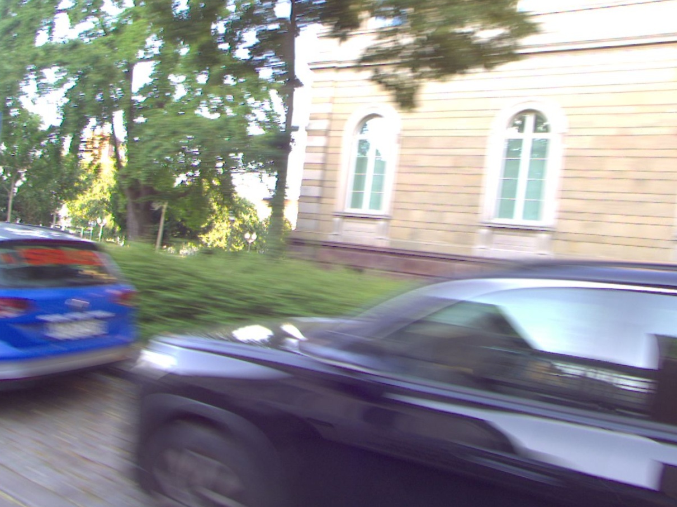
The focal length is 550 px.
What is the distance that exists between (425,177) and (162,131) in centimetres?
852

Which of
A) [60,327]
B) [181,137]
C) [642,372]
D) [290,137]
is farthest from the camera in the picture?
[181,137]

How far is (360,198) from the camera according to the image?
23337 mm

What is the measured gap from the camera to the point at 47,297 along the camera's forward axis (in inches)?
169

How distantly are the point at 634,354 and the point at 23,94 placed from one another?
14.5 metres

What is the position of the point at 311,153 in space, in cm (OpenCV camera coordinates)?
(-99, -347, 2011)

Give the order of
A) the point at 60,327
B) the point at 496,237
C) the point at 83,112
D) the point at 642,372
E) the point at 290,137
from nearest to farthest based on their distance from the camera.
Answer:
1. the point at 642,372
2. the point at 60,327
3. the point at 290,137
4. the point at 83,112
5. the point at 496,237

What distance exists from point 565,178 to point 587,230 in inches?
61.7

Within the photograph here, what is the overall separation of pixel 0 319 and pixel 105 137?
48.6ft

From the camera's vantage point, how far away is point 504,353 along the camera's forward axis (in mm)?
3395

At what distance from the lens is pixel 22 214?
143 ft

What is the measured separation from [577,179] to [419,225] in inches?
189

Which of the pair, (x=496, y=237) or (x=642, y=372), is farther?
(x=496, y=237)

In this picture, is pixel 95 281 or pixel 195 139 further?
pixel 195 139

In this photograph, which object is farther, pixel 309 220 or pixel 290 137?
pixel 309 220

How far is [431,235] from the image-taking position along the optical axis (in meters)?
17.8

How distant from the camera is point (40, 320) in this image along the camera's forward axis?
13.8 ft

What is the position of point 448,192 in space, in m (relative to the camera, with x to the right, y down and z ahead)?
(3.47, -1.86, 17.67)

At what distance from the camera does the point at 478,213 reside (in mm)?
17135

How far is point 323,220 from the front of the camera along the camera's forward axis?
1976cm

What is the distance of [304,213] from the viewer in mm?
20016

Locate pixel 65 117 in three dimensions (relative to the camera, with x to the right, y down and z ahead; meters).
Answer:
(-7.46, -3.58, 15.06)

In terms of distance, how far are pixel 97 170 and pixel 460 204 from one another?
1149 cm
